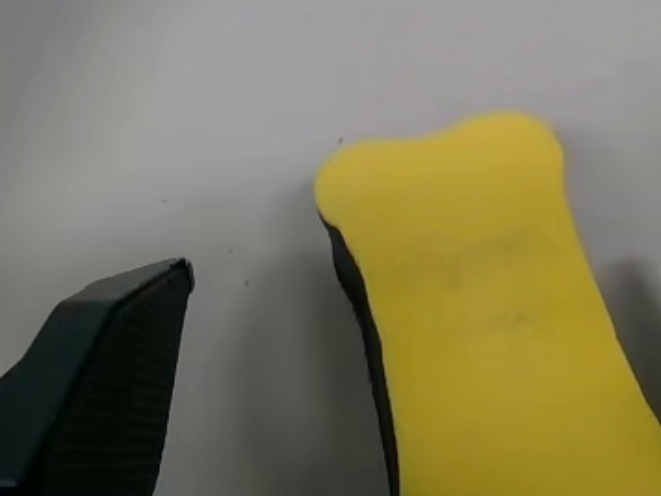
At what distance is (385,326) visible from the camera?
0.095 meters

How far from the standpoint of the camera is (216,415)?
10.9 centimetres

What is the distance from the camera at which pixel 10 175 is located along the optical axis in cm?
14.0

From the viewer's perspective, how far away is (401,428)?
0.289ft

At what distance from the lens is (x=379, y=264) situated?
3.96 inches

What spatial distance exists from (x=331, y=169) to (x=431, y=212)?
17 millimetres

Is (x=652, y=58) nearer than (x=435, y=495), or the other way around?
(x=435, y=495)

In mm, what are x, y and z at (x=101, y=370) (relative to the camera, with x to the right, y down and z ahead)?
(-22, 12, 71)

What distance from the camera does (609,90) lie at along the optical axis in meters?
0.131

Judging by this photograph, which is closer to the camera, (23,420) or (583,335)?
(23,420)

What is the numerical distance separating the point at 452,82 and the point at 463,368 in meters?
0.065

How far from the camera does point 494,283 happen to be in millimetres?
97

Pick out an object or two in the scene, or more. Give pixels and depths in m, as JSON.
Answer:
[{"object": "yellow eraser", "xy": [500, 366], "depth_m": 0.091}]

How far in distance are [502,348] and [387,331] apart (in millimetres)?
15

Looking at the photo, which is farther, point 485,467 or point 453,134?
point 453,134

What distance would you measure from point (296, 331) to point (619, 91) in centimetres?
7.3

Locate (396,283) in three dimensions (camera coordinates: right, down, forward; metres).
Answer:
(0.009, 0.005, 0.099)

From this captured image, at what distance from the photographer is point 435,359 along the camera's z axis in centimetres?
9.2
